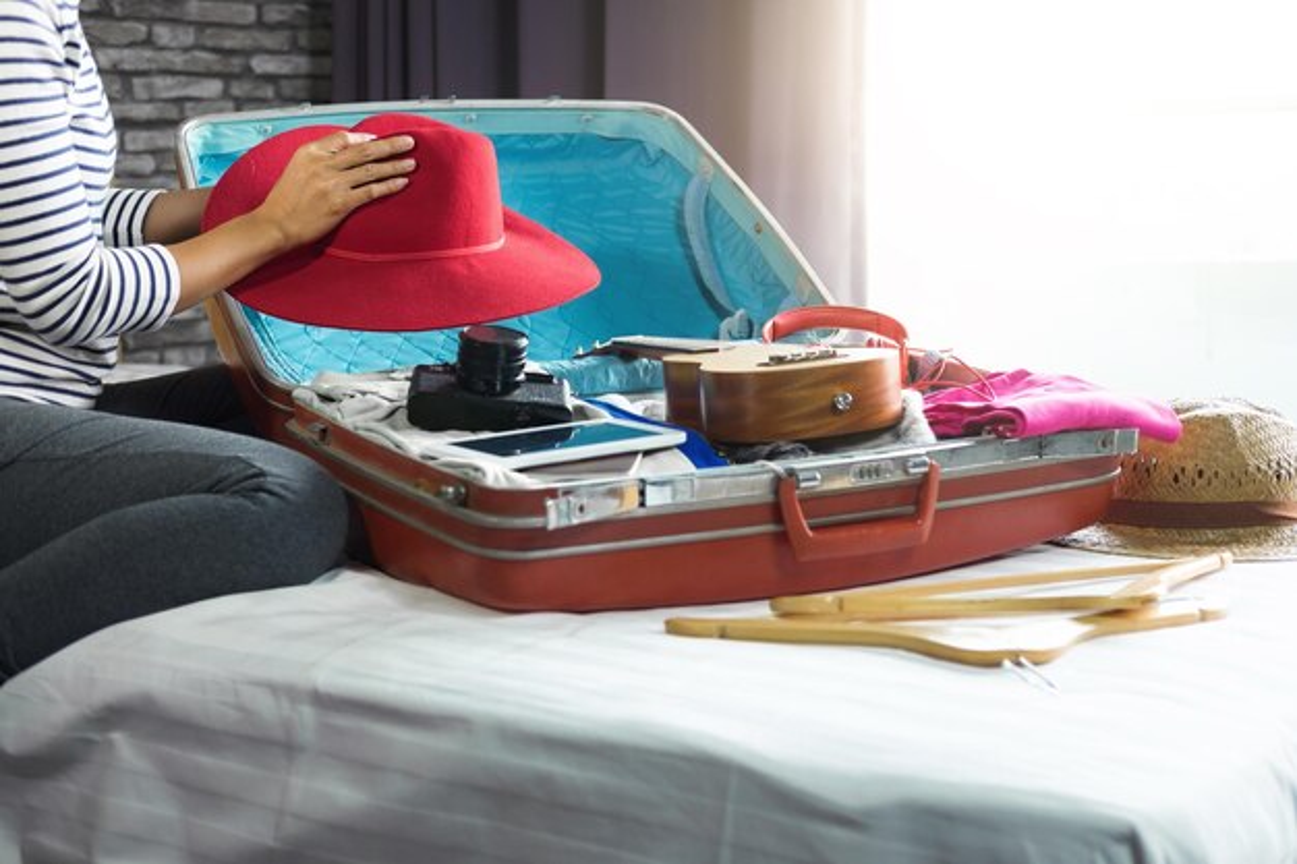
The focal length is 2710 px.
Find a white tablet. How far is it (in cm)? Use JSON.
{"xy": [558, 442], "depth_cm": 218.4}
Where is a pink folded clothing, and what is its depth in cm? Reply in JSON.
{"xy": [1043, 409], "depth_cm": 230.4}
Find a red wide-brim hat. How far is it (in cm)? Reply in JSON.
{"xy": [407, 239], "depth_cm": 243.7}
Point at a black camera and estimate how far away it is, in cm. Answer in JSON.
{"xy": [487, 386], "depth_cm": 227.6}
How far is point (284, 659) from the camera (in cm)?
200.2
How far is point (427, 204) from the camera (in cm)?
243.5
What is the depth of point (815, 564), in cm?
218.8
